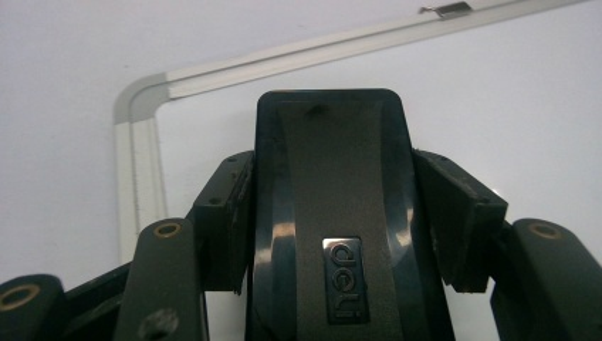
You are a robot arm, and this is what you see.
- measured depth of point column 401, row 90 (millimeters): 146
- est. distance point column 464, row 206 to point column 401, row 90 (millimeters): 89
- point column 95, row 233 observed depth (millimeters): 123
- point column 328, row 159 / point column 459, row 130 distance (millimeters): 78
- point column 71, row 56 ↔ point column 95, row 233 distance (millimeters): 113
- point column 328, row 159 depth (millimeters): 92
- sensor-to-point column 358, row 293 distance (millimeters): 72
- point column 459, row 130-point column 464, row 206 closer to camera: point column 464, row 206
